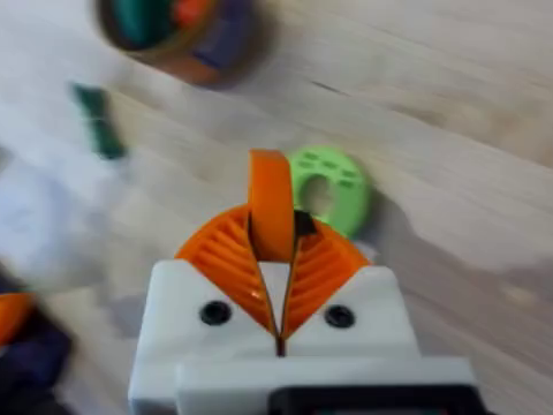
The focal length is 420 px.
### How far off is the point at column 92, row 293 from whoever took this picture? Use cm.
roughly 48.9 centimeters

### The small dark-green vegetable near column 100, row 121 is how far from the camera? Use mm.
roughly 484 millimeters

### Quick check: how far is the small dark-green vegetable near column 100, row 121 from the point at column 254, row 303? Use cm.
roughly 40.8 centimeters

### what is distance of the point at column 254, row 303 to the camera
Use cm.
roughly 15.3 centimeters

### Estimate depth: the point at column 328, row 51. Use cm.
roughly 39.7 centimeters

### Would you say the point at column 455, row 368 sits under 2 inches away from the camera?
no

